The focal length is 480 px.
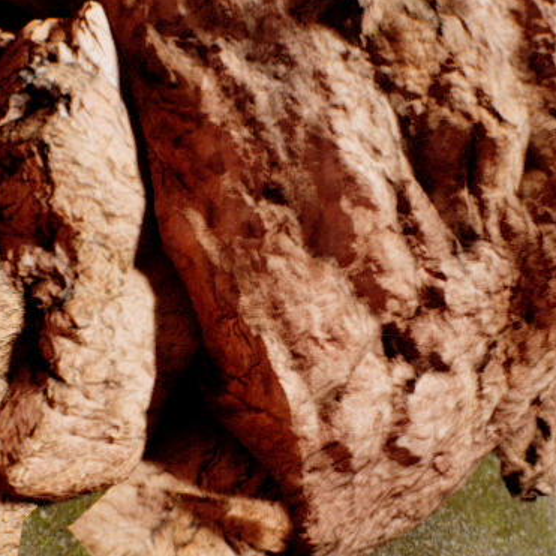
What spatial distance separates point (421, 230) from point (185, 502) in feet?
13.8

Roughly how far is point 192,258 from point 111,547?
3536mm

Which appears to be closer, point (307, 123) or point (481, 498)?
point (307, 123)

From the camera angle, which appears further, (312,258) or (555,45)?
(555,45)

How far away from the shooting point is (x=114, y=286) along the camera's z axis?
223 inches

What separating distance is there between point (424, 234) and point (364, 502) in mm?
3361

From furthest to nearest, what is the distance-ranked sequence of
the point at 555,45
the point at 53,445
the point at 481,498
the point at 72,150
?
the point at 481,498
the point at 555,45
the point at 72,150
the point at 53,445

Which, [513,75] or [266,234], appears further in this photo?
[513,75]

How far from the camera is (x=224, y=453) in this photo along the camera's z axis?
5.72m

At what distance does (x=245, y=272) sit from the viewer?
5439 millimetres

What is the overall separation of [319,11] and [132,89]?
2306mm

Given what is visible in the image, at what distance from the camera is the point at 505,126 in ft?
17.8

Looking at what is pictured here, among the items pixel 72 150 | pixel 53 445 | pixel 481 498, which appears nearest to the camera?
pixel 53 445

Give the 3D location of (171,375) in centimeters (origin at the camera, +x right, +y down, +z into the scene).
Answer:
(-130, 123, 584)

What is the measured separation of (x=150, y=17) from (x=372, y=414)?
5112 millimetres

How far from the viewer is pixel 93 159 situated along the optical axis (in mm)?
5442

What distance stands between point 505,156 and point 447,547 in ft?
17.0

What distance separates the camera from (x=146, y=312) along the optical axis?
5.65m

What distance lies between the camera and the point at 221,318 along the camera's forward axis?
5.56m

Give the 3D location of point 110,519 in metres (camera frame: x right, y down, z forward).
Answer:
(-1.98, 2.85, 5.34)

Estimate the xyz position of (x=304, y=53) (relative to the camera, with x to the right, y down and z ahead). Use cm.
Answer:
(31, -238, 568)

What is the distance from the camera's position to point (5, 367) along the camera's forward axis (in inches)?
213

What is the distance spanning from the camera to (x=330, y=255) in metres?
5.26
